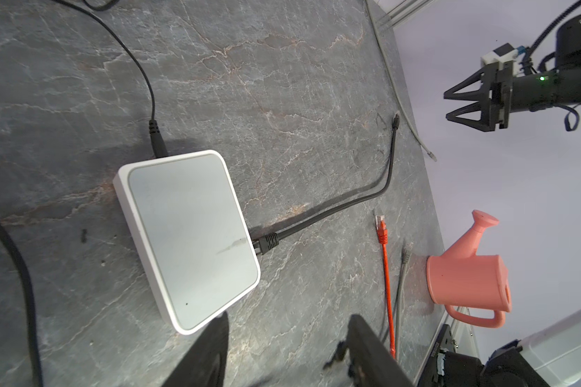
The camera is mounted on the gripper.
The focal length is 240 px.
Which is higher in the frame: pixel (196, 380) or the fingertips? the fingertips
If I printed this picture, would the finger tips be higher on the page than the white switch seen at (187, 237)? no
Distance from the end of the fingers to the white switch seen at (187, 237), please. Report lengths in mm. 91
